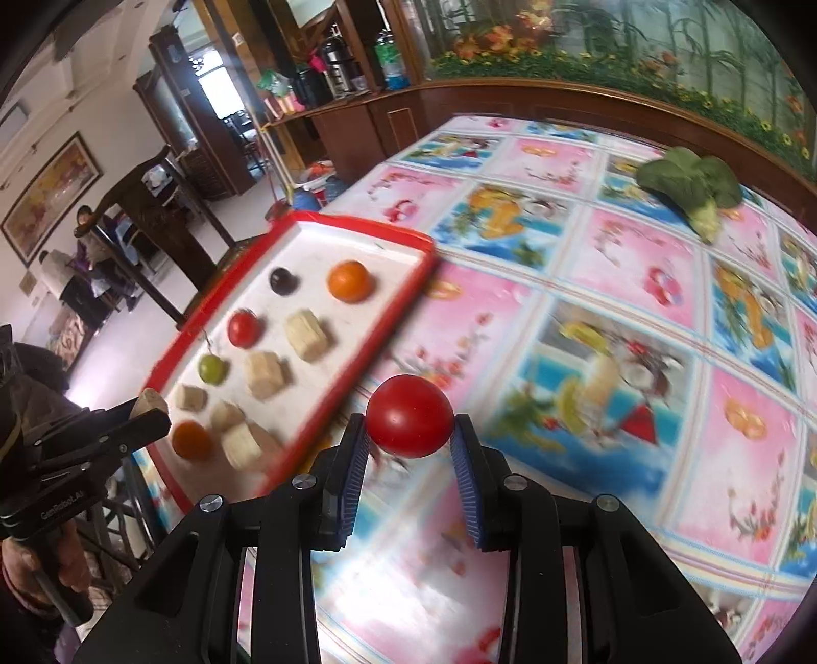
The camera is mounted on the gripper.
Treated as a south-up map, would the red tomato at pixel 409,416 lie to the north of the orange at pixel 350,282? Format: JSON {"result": "yes"}
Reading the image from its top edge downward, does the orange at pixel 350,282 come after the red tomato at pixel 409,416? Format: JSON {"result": "no"}
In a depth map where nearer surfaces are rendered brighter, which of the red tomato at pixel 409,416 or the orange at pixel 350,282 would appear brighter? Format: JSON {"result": "the red tomato"}
